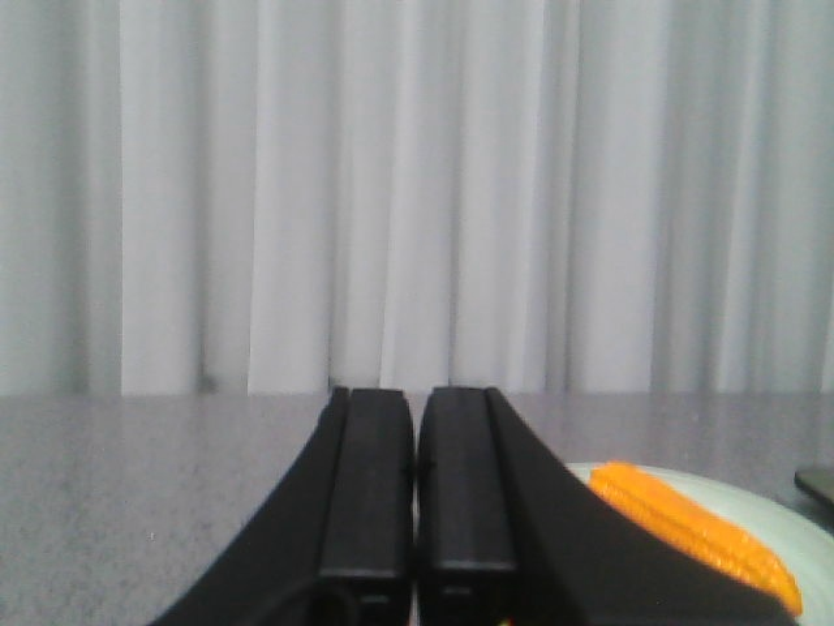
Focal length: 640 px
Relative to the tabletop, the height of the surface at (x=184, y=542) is 0.0 cm.
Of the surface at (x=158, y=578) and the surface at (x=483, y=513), the surface at (x=483, y=513) is higher.
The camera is 19.0 cm above the tabletop.
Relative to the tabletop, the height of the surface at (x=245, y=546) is 15.5 cm.
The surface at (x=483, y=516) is 15.3 cm above the tabletop.
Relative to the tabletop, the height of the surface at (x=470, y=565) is 15.1 cm.
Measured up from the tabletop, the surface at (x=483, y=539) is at 15.2 cm.
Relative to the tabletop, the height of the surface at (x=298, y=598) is 15.3 cm.
